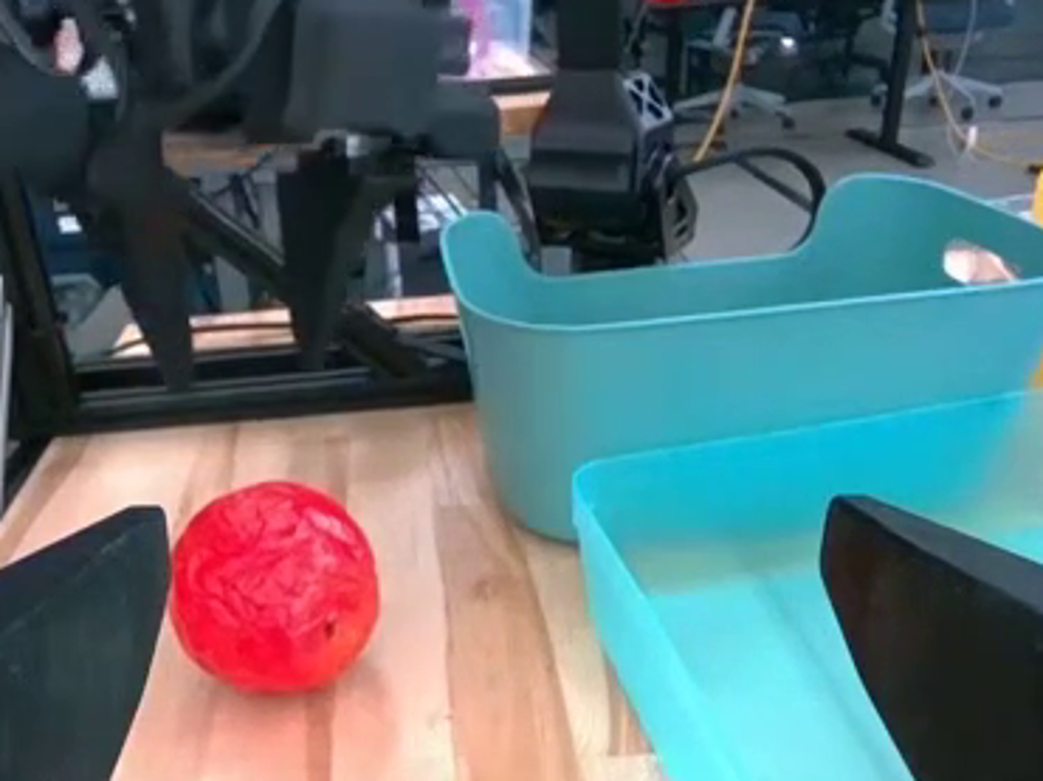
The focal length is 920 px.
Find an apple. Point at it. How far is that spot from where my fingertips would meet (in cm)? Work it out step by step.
Where the fingertips would meet: at (518, 554), depth ≈ 10.9 cm
Apple: at (274, 587), depth ≈ 32.3 cm
Forward = object depth - fingertip depth = 32.3 - 10.9 = 21.4 cm
Right of the fingertips ≈ -6.5 cm
Down from the fingertips ≈ 4.8 cm
Total distance = sqrt(forward^2 + right^2 + down^2) = sqrt(21.4^2 + (-6.5)^2 + 4.8^2) = 22.9 cm
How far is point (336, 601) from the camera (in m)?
0.332
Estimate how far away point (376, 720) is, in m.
0.344
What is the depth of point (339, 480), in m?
0.499
